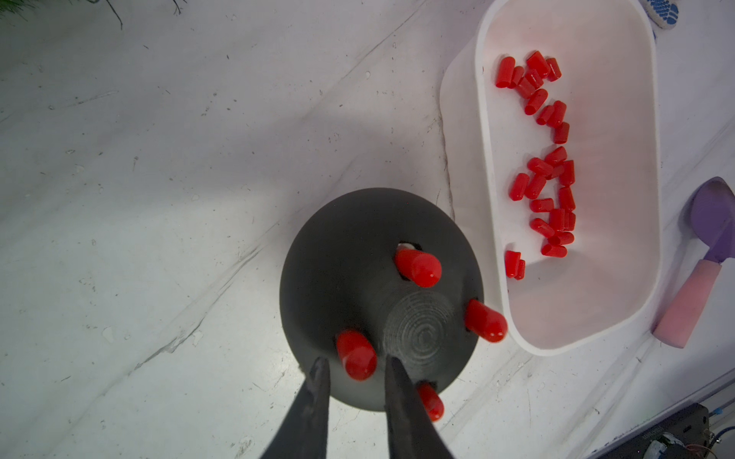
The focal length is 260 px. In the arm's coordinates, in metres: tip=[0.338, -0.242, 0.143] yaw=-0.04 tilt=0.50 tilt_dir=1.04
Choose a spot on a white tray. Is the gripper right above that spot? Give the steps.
White tray: pixel (483, 119)
Going straight down, the gripper lands at: (362, 372)
Offset right in the picture: about 0.095 m
Offset up in the picture: about 0.112 m
Picture right, in the arm's axes = (cos(yaw), sin(yaw)) = (cos(-0.04), sin(-0.04)) = (0.999, -0.040)
Picture up, in the arm's axes = (-sin(yaw), cos(yaw)) = (0.040, 0.999)
Move = offset right * picture right + offset up * picture up = 0.095 * (0.999, -0.040) + 0.112 * (0.040, 0.999) = (0.099, 0.108) m
New position = tip + move = (0.338, -0.242) + (0.099, 0.108) = (0.437, -0.134) m
Distance to move = sqrt(0.099^2 + 0.108^2) = 0.147 m
Lined up (within 0.02 m)? 0.147 >= 0.02, so no
